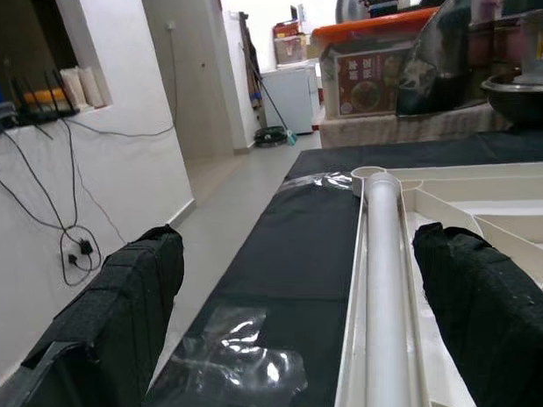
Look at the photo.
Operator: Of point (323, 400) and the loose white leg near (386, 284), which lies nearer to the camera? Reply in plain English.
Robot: Between point (323, 400) and the loose white leg near (386, 284), the lens is nearest to point (323, 400).
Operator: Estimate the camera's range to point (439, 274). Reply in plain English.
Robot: From the viewpoint of this photo, point (439, 274) is 9.1 cm away.
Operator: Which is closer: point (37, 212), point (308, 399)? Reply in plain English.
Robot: Weighing point (37, 212) against point (308, 399) for camera distance, the nearer is point (308, 399).
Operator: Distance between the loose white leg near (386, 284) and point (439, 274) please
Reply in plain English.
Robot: distance from the loose white leg near (386, 284) to point (439, 274) is roughly 20.3 cm
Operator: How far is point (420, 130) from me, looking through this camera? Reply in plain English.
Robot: The z-distance from the camera to point (420, 130) is 98.1 cm.
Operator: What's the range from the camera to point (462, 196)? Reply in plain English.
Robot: Measured from the camera, point (462, 196) is 43.0 cm away.
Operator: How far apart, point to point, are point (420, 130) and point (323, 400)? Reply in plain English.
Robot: Going straight from point (420, 130) to point (323, 400) covers 89.7 cm.
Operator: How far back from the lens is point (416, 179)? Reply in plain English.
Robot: Looking through the camera, point (416, 179) is about 46.7 cm away.
